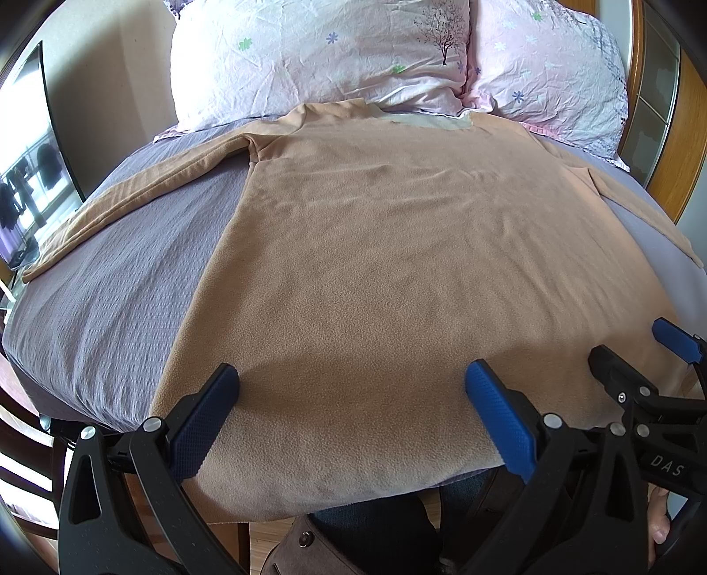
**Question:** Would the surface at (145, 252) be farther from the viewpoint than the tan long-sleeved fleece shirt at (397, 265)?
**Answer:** Yes.

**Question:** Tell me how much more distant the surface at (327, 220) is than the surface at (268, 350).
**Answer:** 5.4 cm.

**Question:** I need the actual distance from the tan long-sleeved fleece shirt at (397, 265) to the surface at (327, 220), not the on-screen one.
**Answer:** 5.8 cm.

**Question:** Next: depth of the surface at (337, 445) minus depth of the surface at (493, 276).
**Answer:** -4.6 cm.

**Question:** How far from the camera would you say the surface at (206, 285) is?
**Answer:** 13.9 cm.

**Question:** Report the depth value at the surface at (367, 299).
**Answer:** 13.4 cm.

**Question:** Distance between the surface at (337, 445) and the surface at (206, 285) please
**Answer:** 10.9 cm.

